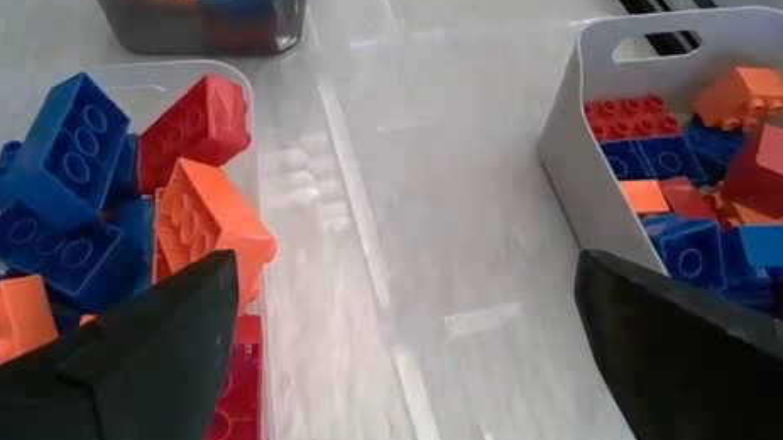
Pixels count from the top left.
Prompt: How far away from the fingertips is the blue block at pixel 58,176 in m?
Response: 0.171 m

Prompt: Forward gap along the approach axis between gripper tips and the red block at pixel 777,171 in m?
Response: 0.155 m

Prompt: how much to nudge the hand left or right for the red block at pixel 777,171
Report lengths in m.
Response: Right by 0.196 m

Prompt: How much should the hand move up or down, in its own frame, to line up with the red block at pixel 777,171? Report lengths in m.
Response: Down by 0.029 m

